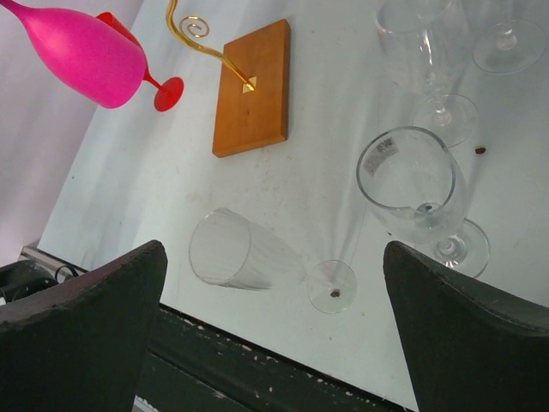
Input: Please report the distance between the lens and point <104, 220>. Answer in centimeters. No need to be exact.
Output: 68 cm.
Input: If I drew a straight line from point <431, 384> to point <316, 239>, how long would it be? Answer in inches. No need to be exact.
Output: They're about 13 in apart.
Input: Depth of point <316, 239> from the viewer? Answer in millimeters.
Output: Somewhere near 446 mm.
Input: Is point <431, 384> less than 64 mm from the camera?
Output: no
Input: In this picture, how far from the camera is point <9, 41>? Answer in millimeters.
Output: Point <9, 41> sits about 718 mm away.
